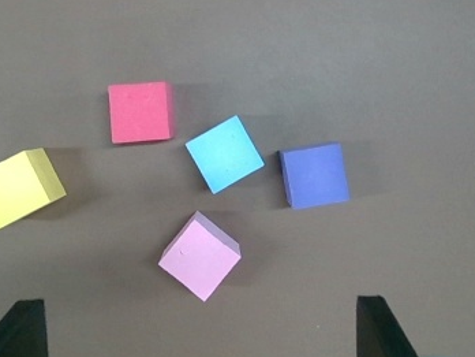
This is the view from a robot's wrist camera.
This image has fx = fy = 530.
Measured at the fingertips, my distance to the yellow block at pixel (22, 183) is 43 cm.
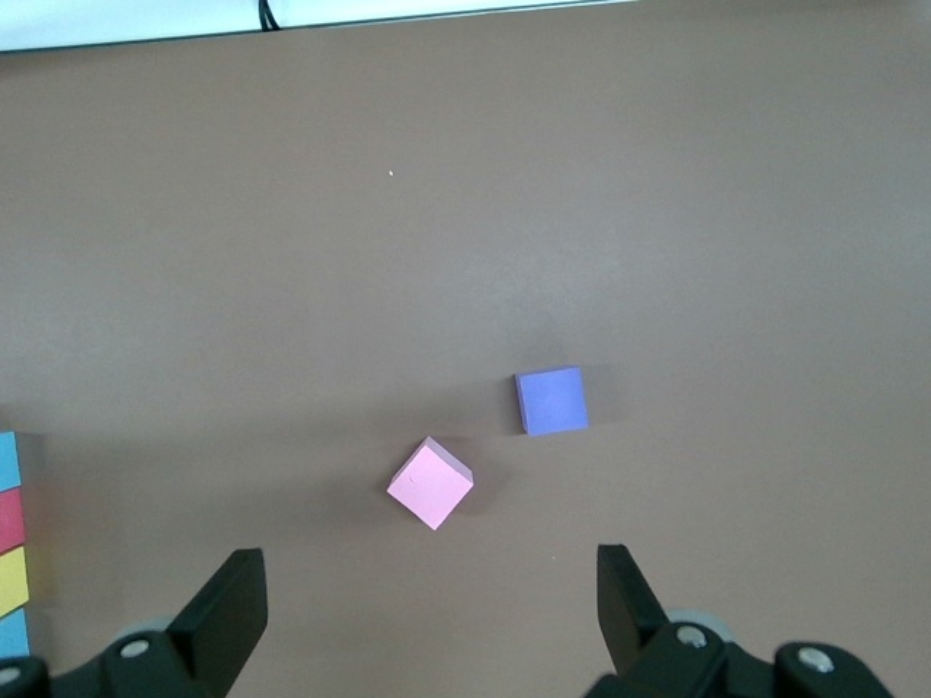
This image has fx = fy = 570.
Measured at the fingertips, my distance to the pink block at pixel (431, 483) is 39 cm.
